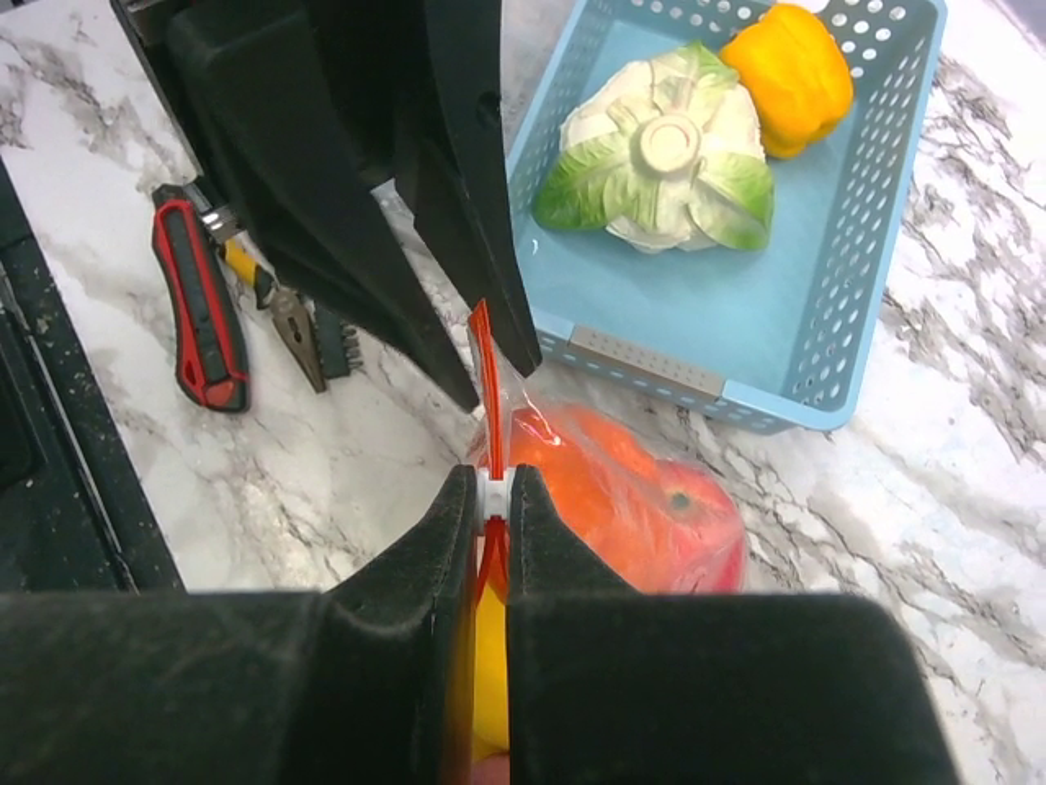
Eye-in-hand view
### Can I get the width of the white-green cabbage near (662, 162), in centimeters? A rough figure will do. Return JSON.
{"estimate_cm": 11}

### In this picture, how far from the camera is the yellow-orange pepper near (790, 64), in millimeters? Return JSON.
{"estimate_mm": 387}

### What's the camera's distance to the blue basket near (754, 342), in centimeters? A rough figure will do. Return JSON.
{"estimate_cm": 41}

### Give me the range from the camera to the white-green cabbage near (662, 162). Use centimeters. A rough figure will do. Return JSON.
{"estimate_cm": 35}

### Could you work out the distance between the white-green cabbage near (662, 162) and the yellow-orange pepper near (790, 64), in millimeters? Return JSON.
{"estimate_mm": 120}

